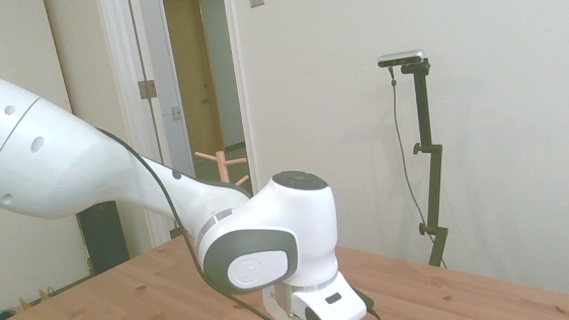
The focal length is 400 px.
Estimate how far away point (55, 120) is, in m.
0.362
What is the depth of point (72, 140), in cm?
36.5
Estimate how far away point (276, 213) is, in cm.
45.9
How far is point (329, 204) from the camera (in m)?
0.477
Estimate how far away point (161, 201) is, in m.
0.516
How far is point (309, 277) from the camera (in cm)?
49.2
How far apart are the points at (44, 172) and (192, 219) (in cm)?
21.3
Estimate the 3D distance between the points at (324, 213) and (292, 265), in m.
0.072
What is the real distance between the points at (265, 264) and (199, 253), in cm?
7.8
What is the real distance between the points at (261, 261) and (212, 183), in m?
0.161
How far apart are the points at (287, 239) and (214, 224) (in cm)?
8.7
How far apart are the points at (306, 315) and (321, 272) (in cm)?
5.5
